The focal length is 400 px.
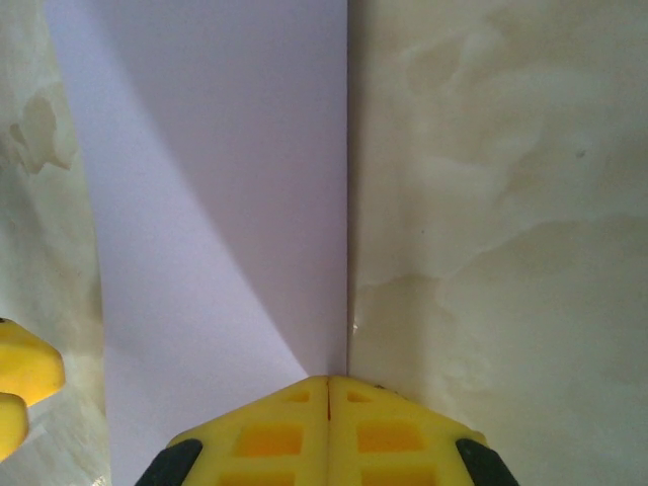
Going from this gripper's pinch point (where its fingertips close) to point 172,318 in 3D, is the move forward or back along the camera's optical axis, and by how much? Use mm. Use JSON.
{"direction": "forward", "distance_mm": 31}

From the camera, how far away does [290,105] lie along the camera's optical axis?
0.273 ft

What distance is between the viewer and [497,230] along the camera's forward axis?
6.6 cm

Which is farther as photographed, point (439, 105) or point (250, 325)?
point (250, 325)

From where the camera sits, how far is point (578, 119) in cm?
5.7

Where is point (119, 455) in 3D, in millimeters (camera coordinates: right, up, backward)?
(-87, -89, -169)

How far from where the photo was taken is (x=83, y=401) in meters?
0.180

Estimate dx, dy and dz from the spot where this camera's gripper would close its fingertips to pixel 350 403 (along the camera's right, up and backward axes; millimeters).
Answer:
(5, 5, 16)

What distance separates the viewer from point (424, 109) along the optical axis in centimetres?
6.9

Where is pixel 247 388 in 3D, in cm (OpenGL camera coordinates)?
(-2.1, -3.9, -11.0)

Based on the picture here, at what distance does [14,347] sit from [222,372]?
3.52 inches

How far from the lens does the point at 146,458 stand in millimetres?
155

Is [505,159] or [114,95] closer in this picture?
[505,159]

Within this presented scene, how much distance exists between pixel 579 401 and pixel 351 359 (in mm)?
43

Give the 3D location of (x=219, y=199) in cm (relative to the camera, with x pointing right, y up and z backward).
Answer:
(-2.7, 1.2, -10.1)

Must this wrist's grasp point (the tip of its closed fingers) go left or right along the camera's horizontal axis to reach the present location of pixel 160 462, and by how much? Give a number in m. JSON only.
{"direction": "left", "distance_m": 0.025}

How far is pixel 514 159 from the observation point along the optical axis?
0.205 feet

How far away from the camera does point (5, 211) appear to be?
182 millimetres

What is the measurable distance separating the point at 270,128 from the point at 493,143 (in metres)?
0.046

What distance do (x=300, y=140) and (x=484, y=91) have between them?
0.037 metres

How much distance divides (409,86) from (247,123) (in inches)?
1.53

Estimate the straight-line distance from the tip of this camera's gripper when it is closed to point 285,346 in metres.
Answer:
0.016

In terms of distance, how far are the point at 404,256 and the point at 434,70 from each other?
0.109ft

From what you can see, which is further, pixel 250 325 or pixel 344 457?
pixel 250 325

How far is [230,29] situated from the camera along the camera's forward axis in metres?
0.086

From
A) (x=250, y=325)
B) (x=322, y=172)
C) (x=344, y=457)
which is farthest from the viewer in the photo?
(x=250, y=325)

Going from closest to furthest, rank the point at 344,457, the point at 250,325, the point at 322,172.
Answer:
the point at 344,457 → the point at 322,172 → the point at 250,325
